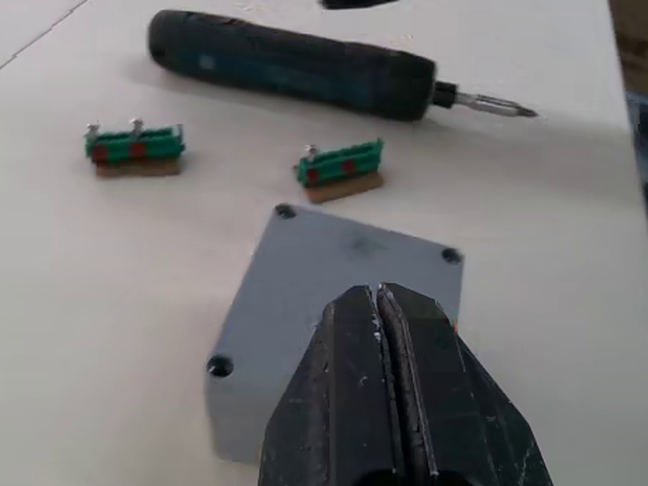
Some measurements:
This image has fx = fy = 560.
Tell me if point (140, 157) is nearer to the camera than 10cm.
Nope
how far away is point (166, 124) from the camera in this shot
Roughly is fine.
31cm
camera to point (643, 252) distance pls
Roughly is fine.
30cm
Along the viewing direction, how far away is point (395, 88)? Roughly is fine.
32cm
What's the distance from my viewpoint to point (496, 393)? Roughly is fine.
7cm
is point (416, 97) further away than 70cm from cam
Nope
